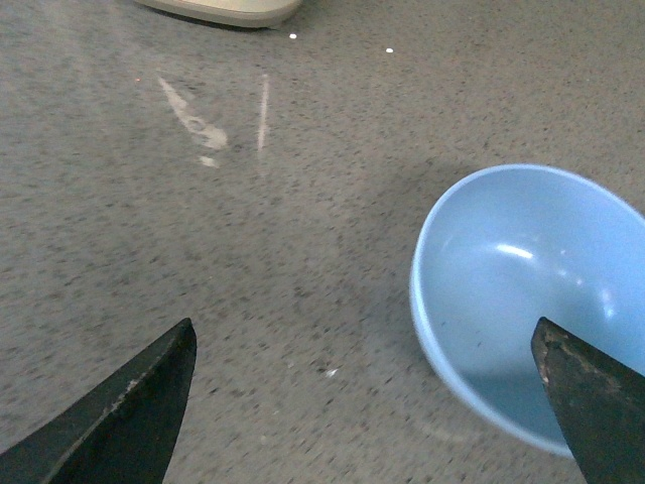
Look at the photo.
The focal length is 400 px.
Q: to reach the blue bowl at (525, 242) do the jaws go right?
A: Yep.
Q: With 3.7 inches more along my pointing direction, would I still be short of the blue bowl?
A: Yep.
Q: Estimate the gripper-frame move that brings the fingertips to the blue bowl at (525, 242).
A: 4.3 inches to the right, then 1.7 inches down, then 4.9 inches forward.
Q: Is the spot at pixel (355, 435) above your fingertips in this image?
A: Nope.
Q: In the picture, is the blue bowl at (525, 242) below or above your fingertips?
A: Above.
